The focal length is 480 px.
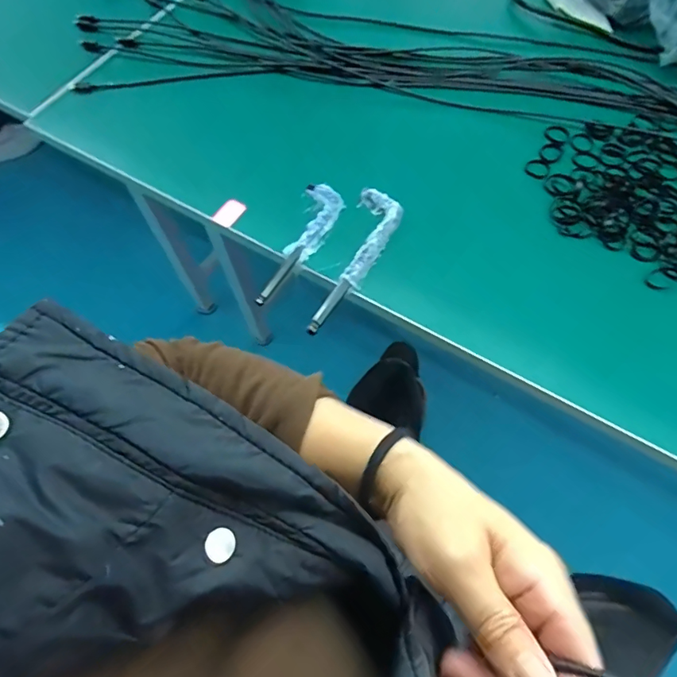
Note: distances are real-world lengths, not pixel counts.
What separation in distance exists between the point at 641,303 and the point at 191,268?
1.002 meters

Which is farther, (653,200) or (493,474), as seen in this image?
(493,474)

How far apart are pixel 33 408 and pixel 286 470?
8.3 cm

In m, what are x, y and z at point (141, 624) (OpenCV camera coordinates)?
(-0.061, 0.089, 0.150)

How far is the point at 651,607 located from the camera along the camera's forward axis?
57.8 centimetres

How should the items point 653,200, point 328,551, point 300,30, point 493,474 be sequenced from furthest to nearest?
point 493,474, point 300,30, point 653,200, point 328,551

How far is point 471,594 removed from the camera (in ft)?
0.677

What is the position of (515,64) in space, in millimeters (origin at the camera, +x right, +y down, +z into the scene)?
(214, -331, 585)

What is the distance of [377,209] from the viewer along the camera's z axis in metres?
0.521

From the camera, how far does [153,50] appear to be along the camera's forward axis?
65.6cm

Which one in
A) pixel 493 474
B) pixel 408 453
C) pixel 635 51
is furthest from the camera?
pixel 493 474

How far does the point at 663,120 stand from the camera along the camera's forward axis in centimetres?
55.8

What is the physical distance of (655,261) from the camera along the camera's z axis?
0.473 metres

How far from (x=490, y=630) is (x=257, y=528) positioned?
0.110 meters

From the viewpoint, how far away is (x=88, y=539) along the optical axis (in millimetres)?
136

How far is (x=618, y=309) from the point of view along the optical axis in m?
0.489

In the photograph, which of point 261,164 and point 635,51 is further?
point 261,164

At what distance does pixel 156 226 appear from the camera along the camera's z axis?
1.024 m

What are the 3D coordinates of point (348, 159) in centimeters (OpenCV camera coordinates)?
(1.7, -30.3, 81.8)

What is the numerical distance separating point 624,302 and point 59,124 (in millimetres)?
714

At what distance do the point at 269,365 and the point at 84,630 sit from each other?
0.208 metres

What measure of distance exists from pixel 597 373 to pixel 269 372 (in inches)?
14.30
